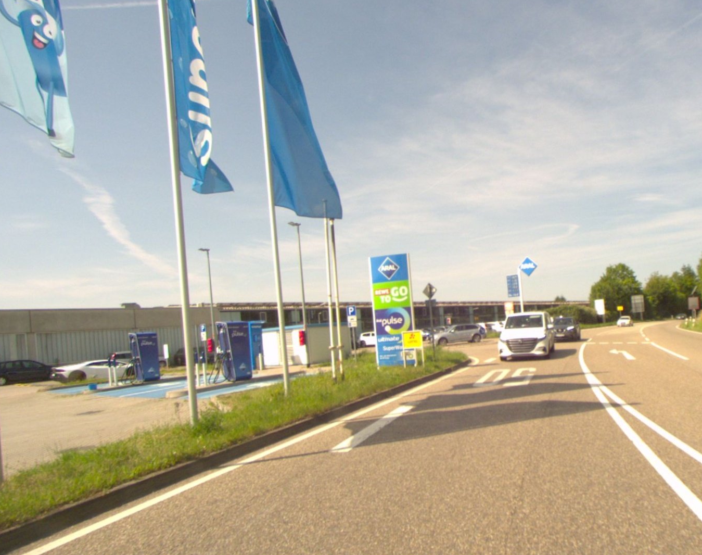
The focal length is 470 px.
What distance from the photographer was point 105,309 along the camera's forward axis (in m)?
39.4

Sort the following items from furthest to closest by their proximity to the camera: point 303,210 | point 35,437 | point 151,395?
point 151,395 > point 35,437 > point 303,210

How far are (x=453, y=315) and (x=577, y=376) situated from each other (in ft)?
186

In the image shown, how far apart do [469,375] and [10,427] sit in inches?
496

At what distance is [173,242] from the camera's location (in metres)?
7.58

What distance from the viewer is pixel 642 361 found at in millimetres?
14467

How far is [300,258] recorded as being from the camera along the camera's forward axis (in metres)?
21.2

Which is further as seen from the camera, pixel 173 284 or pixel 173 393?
pixel 173 393

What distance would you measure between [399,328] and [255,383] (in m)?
6.22

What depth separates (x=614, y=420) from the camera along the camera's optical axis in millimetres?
6531

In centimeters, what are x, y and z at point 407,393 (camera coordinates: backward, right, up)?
(-1116, 145, -279)

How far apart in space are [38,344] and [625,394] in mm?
37956

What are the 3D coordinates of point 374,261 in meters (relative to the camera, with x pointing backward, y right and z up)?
(-16.13, 0.98, 0.50)

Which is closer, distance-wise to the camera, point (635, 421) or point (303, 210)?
point (635, 421)

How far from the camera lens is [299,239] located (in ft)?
70.3

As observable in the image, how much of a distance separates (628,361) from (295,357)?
15.3m

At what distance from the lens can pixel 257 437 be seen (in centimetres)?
687

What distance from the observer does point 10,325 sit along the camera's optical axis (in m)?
35.9

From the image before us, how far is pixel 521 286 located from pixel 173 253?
44.5 m

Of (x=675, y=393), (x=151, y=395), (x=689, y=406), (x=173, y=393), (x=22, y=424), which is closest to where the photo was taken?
(x=689, y=406)

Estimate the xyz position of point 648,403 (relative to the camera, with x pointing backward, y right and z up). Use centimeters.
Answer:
(-759, 552, -231)

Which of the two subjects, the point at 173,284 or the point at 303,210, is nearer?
the point at 173,284

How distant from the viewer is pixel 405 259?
15.7 metres
